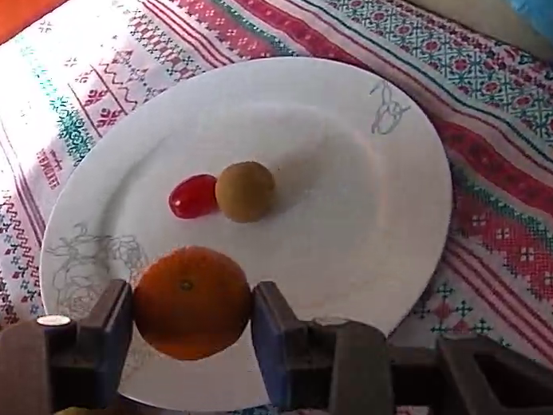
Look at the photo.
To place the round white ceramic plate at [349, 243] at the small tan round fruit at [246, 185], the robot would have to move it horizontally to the left in the image.
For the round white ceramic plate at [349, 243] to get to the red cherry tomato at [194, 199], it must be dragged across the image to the left.
